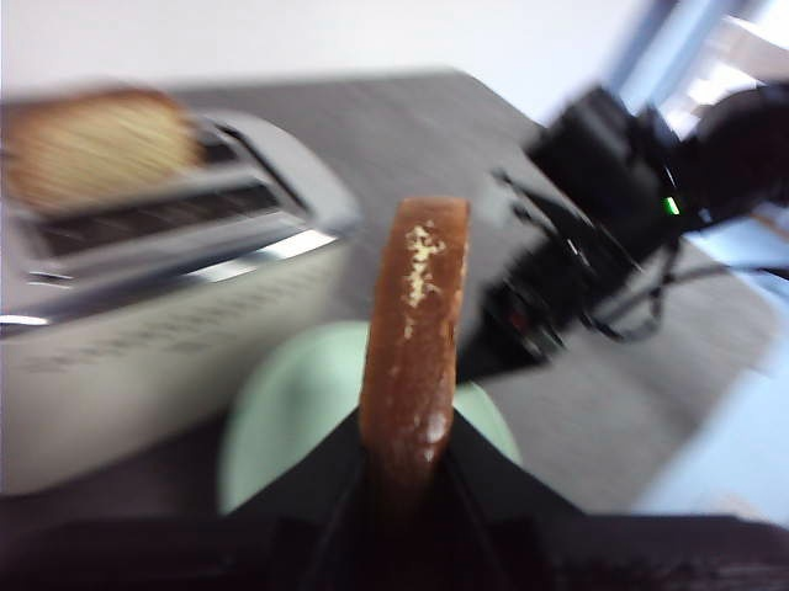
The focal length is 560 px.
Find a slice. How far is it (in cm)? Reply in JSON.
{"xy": [93, 148], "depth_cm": 33.1}
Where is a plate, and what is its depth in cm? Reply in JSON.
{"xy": [284, 419], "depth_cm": 39.5}
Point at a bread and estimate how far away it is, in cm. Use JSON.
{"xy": [412, 320], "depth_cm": 9.9}
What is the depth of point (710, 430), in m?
0.614
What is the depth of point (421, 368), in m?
0.097
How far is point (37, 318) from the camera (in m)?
0.264
